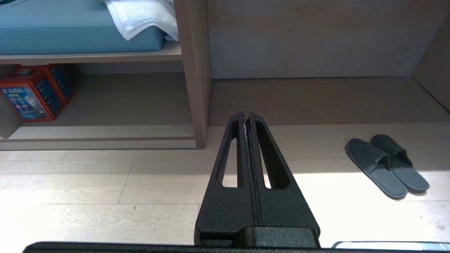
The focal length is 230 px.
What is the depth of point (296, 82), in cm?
128.6
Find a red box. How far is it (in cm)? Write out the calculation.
Position in the image: (29, 92)
Edge pixels: (19, 75), (44, 120)
Span in the image = sqrt((44 - 19)**2 + (120 - 75)**2) = 51 px
Actual span ~ 20.0 cm
Depth = focal length * actual span / span in the image = 230 * 20.0 / 51 = 90.2 cm
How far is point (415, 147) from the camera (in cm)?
94.7
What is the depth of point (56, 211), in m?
0.783
